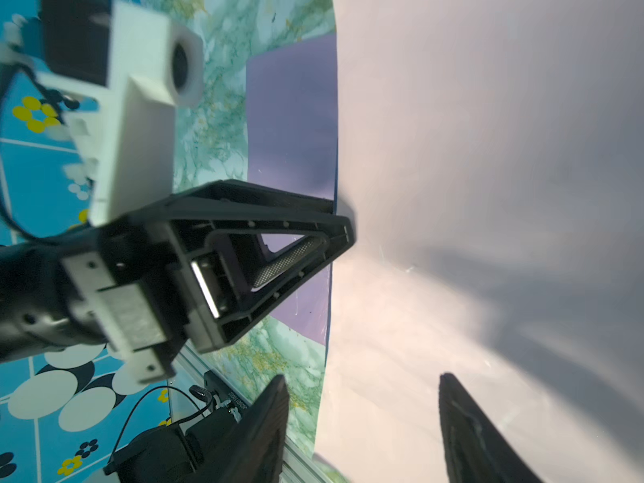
Prompt: Is the lilac paper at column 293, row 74 right of the gripper or left of it?
Response: left

Prompt: After going 40 centimetres forward, am I still short of the lilac paper? Write 1 for yes and 0 for no.
Response: 0

Prompt: Up or down in my own frame, to aim at the lilac paper?
Response: up

